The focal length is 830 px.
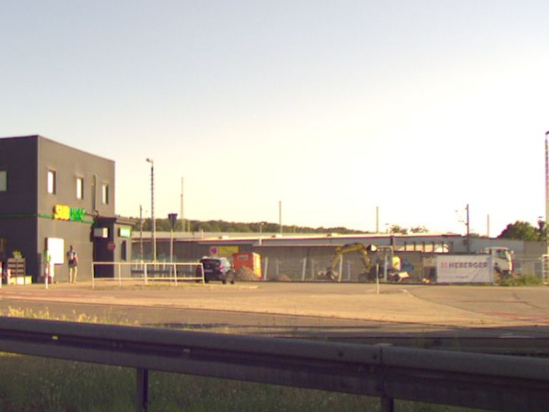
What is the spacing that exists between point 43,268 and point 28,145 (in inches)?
243

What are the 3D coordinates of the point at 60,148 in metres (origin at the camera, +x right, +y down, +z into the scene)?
(-11.54, -3.02, 43.53)

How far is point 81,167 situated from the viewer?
46601 millimetres

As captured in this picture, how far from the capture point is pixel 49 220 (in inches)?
1652

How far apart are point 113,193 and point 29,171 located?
1014 centimetres

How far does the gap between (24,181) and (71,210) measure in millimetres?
4192

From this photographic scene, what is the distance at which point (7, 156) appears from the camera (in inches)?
1617

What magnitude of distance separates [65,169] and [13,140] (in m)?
3.87

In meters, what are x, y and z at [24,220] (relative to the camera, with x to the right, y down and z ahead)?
(-12.69, 0.69, 40.65)

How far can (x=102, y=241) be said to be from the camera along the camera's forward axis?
4791 centimetres

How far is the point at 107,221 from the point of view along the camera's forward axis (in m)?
47.7

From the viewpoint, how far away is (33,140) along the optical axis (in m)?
40.9

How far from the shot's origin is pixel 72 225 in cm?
4468

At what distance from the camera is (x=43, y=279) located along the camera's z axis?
131 ft

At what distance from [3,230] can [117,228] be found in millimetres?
8910

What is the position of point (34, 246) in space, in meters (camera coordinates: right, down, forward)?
(-12.10, 1.95, 40.55)

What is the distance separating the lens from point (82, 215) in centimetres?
4580
